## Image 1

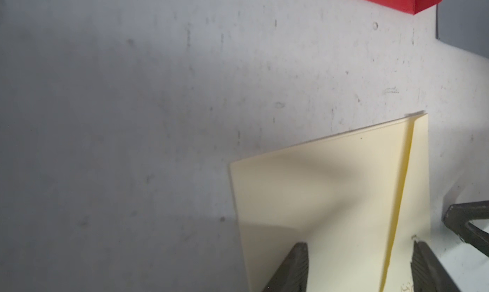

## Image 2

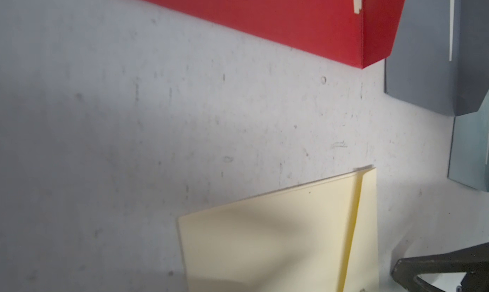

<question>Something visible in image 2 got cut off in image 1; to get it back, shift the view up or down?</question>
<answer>Up</answer>
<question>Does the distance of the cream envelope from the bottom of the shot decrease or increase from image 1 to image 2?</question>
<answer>Decrease</answer>
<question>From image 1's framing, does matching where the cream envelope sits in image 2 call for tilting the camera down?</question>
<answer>No</answer>
